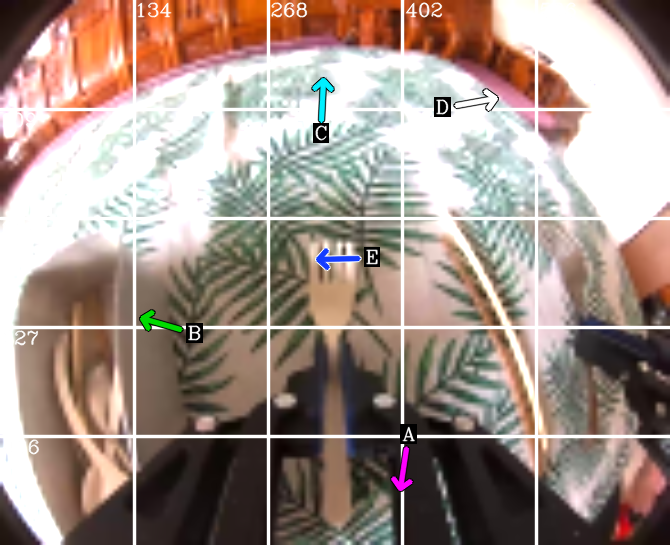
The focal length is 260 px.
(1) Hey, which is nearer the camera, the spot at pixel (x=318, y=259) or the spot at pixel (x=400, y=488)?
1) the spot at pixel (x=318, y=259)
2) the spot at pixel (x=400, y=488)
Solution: 2
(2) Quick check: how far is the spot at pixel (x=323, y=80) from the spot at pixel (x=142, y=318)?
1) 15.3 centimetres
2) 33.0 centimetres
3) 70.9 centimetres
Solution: 2
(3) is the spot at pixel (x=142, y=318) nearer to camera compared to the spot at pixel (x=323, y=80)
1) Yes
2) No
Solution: 1
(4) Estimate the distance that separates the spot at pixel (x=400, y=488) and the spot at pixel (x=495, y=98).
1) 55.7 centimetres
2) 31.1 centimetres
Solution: 1
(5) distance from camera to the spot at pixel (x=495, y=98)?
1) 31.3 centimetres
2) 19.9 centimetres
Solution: 1
